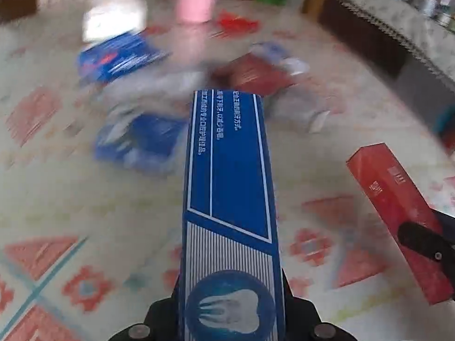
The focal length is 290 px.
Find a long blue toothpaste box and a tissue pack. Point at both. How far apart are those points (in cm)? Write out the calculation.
Long blue toothpaste box: pixel (230, 196), depth ~ 9.8 cm
Tissue pack: pixel (113, 14), depth ~ 34.6 cm
Gap across the image ~ 34.3 cm
Depth gap = 34.6 - 9.8 = 24.8 cm
Straight-line distance = sqrt(gap across the image**2 + depth gap**2) = sqrt(34.3**2 + 24.8**2) = 42.3 cm
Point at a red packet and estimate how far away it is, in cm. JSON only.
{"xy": [253, 75], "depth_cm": 26.2}
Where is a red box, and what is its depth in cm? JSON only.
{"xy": [397, 210], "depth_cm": 18.6}
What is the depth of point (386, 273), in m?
0.22
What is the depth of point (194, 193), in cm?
9.8
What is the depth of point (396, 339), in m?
0.18
